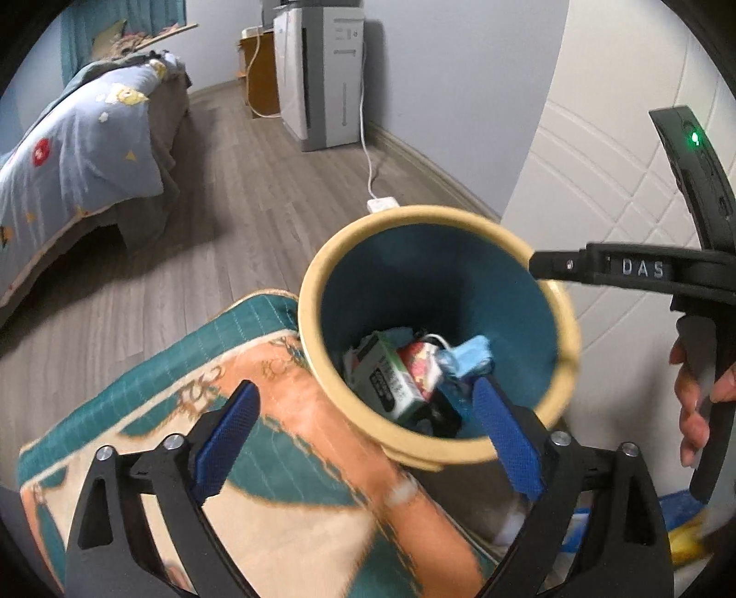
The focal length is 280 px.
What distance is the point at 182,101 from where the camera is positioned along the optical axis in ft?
3.815

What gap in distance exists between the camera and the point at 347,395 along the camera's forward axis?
0.182 metres

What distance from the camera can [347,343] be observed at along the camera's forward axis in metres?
0.361

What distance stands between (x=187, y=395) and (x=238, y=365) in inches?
2.08

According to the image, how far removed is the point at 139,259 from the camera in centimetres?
59.8

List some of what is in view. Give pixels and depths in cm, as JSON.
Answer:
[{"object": "patterned rug", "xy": [258, 460], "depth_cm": 17.2}]

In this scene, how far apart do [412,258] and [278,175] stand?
27.58 inches

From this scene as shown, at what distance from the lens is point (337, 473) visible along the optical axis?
0.560 feet

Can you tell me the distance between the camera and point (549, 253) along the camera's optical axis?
148 millimetres

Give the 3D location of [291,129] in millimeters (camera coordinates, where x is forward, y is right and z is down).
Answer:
(977, -317, -716)

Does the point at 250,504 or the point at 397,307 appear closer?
the point at 250,504

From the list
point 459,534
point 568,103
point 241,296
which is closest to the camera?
point 459,534

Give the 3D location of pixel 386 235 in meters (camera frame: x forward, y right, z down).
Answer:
(0.297, 0.018, -0.073)

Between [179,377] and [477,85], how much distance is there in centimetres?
74.9

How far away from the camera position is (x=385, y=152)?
0.931 m

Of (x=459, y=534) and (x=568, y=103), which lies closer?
(x=459, y=534)

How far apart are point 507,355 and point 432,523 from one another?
0.768 ft

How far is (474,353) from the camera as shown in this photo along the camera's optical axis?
14.07 inches
